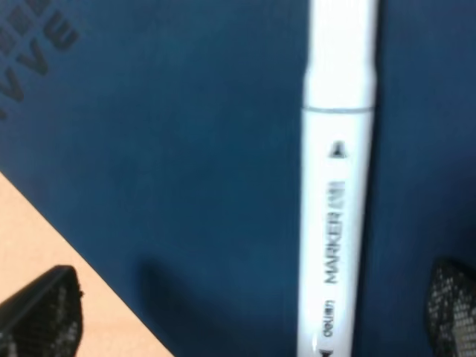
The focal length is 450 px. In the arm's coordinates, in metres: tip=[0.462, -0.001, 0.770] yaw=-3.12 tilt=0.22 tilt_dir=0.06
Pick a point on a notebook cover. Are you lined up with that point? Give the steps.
Notebook cover: pixel (187, 164)
Going straight down, the gripper lands at: (266, 251)
Gap right in the picture: about -0.025 m
Gap up in the picture: about 0.027 m
Picture right, in the arm's axes = (cos(yaw), sin(yaw)) = (cos(-3.12), sin(-3.12)) = (-1.000, -0.022)
Picture up, in the arm's axes = (-sin(yaw), cos(yaw)) = (0.022, -1.000)
Move = gap right * picture right + gap up * picture up = -0.025 * (-1.000, -0.022) + 0.027 * (0.022, -1.000) = (0.026, -0.026) m
New position = tip + move = (0.462, -0.001) + (0.026, -0.026) = (0.488, -0.027) m
Distance to move = sqrt(0.026^2 + (-0.026)^2) = 0.037 m
Lined up (within 0.02 m)? 0.037 >= 0.02, so no
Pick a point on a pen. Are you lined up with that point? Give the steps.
Pen: pixel (338, 216)
Going straight down, the gripper lands at: (266, 251)
Gap right in the picture: about 0.020 m
Gap up in the picture: about 0.022 m
Picture right, in the arm's axes = (cos(yaw), sin(yaw)) = (cos(-3.12), sin(-3.12)) = (-1.000, -0.022)
Picture up, in the arm's axes = (-sin(yaw), cos(yaw)) = (0.022, -1.000)
Move = gap right * picture right + gap up * picture up = 0.020 * (-1.000, -0.022) + 0.022 * (0.022, -1.000) = (-0.020, -0.022) m
New position = tip + move = (0.462, -0.001) + (-0.020, -0.022) = (0.442, -0.023) m
Distance to move = sqrt((-0.020)^2 + (-0.022)^2) = 0.030 m
Lined up (within 0.02 m)? 0.030 >= 0.02, so no
